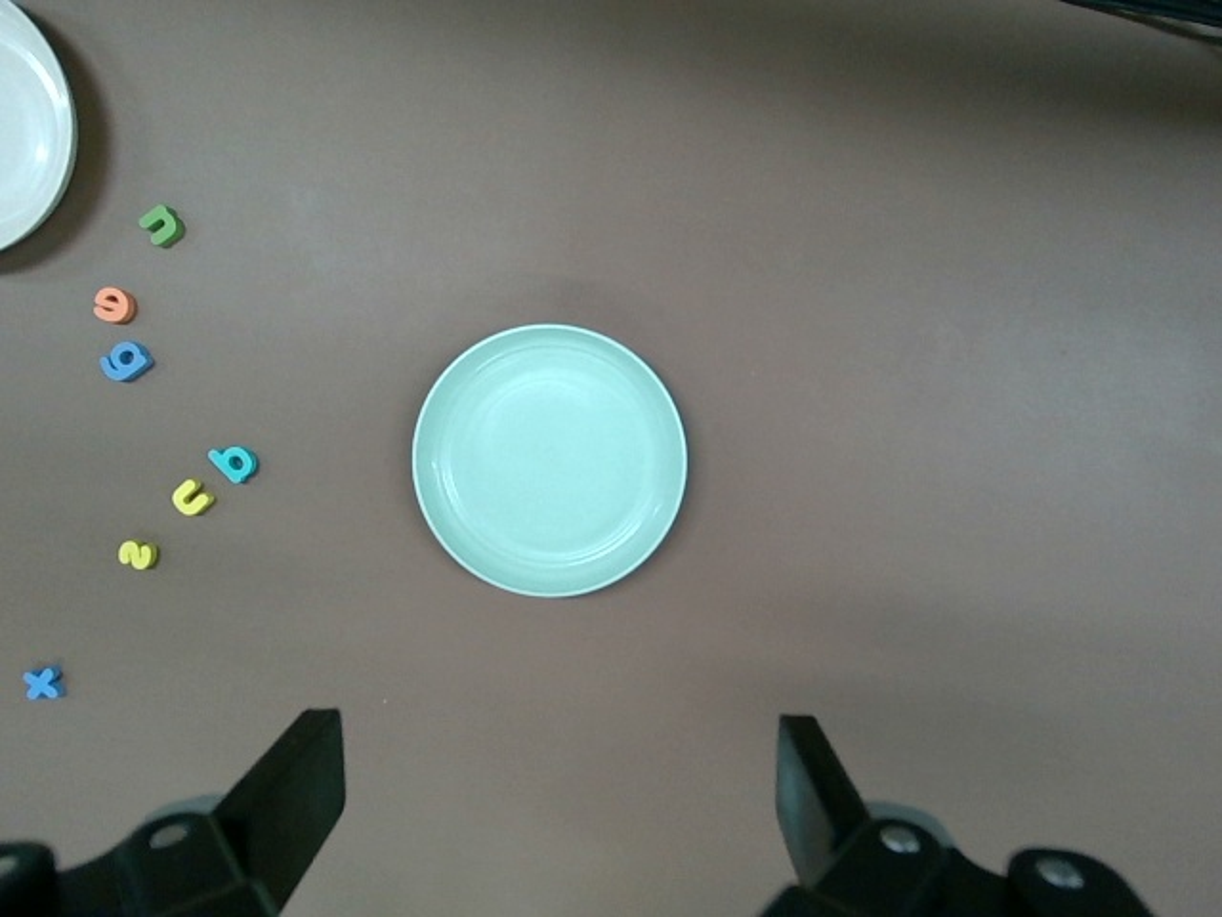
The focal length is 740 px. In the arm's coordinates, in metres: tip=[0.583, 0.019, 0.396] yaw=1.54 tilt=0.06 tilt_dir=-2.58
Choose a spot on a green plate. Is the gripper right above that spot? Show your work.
Green plate: pixel (548, 449)
Spot straight below the gripper: (613, 504)
Gap right in the image ≈ -0.047 m
Gap up in the image ≈ 0.043 m
Image right, in the arm's axes = (cos(yaw), sin(yaw)) = (cos(1.54), sin(1.54)) = (0.031, 1.000)
Image up, in the arm's axes = (-sin(yaw), cos(yaw)) = (-1.000, 0.031)
Move = gap right × image right + gap up × image up = -0.047 × (0.031, 1.000) + 0.043 × (-1.000, 0.031) = (-0.044, -0.046) m
New position = tip + move = (0.583, 0.019) + (-0.044, -0.046) = (0.539, -0.027) m
Length of the move = √((-0.044)² + (-0.046)²) = 0.064 m
Lined up (within 0.02 m)? 0.064 ≥ 0.02, so no
